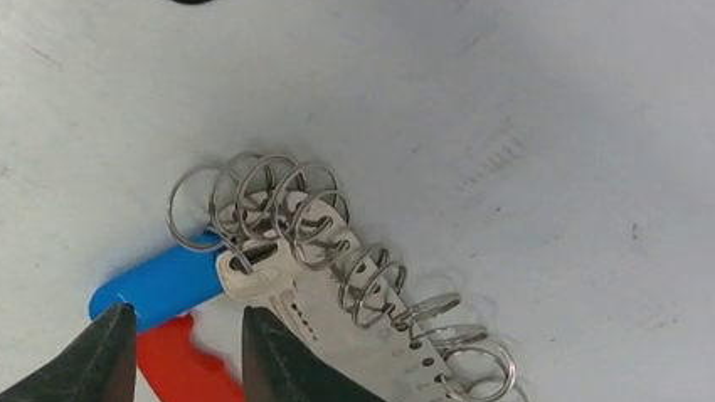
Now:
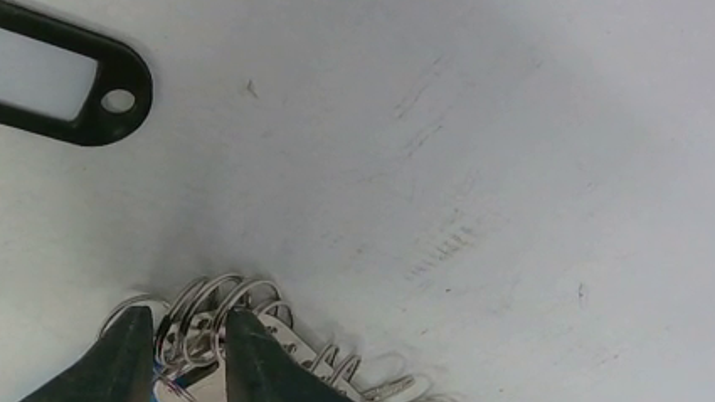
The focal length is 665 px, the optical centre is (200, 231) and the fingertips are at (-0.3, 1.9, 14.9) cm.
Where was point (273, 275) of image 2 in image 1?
[331, 161]
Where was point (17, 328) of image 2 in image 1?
[103, 187]
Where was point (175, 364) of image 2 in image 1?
[236, 241]
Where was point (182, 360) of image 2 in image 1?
[243, 236]
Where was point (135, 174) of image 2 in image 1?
[219, 38]
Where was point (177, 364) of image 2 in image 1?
[237, 241]
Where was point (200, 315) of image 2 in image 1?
[259, 194]
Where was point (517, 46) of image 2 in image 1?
out of view
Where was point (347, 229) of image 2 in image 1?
[402, 122]
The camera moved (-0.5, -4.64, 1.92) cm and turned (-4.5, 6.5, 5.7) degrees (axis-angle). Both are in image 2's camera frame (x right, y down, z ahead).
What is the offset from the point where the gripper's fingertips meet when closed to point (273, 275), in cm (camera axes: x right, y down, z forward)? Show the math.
Match in image 1: (331, 161)
Lens distortion: small
With the camera's turn undone = (331, 161) rotated by (4.5, -6.5, -5.7) degrees = (245, 100)
Shift in y = 100 - 275 = -175 px
Pixels from centre = 100 - 231 = -131 px
Depth = (focal length * move down - pixels from centre * move ahead) / shift = (665 * (-4.64) - (-131) * 1.92) / (-175) = (-3085.6 - (-251.52)) / (-175) = -2834.08 / (-175) = 16.2 cm
Right of the camera = (x - centre x) * depth / focal length = (273 - 200) * 16.2 / 665 = 1.8 cm
Down from the camera = (y - centre y) * depth / focal length = (275 - 231) * 16.2 / 665 = 1.1 cm
From the fingertips = (right, down, depth) - fingertips = (1.8, 1.1, 16.2) - (-0.3, 1.9, 14.9) = (2.1, -0.8, 1.3) cm
Between the fingers? maybe
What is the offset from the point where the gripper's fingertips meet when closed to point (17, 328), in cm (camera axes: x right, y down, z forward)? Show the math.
Match in image 1: (103, 187)
Lens distortion: small
With the camera's turn undone = (103, 187) rotated by (4.5, -6.5, -5.7) degrees = (17, 147)
Shift in y = 147 - 328 = -181 px
Pixels from centre = 147 - 231 = -84 px
Depth = (focal length * move down - pixels from centre * move ahead) / shift = (665 * (-4.64) - (-84) * 1.92) / (-181) = (-3085.6 - (-161.28)) / (-181) = -2924.32 / (-181) = 16.2 cm
Right of the camera = (x - centre x) * depth / focal length = (17 - 200) * 16.2 / 665 = -4.5 cm
Down from the camera = (y - centre y) * depth / focal length = (328 - 231) * 16.2 / 665 = 2.4 cm
From the fingertips = (right, down, depth) - fingertips = (-4.5, 2.4, 16.2) - (-0.3, 1.9, 14.9) = (-4.2, 0.5, 1.3) cm
Between the fingers? maybe
